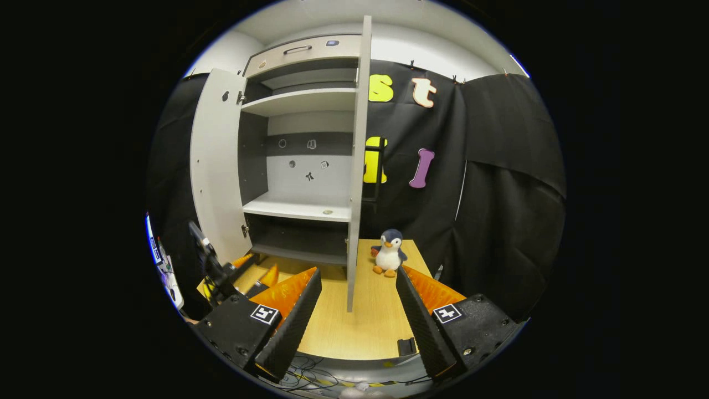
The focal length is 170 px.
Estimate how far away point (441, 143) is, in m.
1.000
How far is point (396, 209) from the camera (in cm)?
121.7
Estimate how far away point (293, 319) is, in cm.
7.3
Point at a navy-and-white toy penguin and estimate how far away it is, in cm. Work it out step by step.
Location: (389, 252)
Edge pixels: (372, 254), (403, 252)
Apparent size = sqrt((403 - 372)^2 + (254 - 252)^2) = 31 px
True size: about 14.0 cm
Distance = focal length * true size / apparent size = 170 * 14.0 / 31 = 76.8 cm
